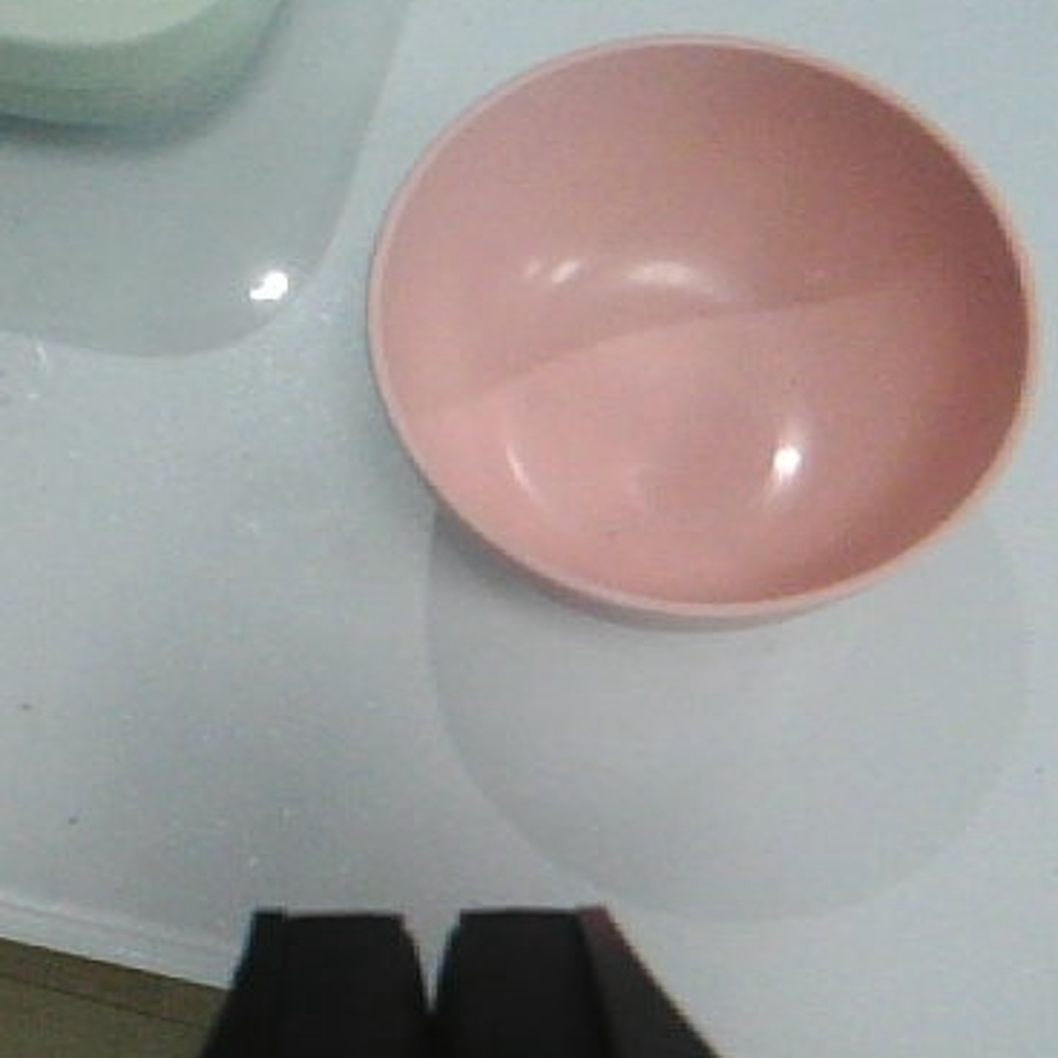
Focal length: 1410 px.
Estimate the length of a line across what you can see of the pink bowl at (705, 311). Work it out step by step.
Physical size ≈ 13.8 cm
Opposite edges: (369, 327), (1030, 327)
Size in pixels = 1030 - 369 = 661 px
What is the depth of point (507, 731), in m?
0.321
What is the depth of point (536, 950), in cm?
10.4
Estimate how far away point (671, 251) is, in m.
0.340
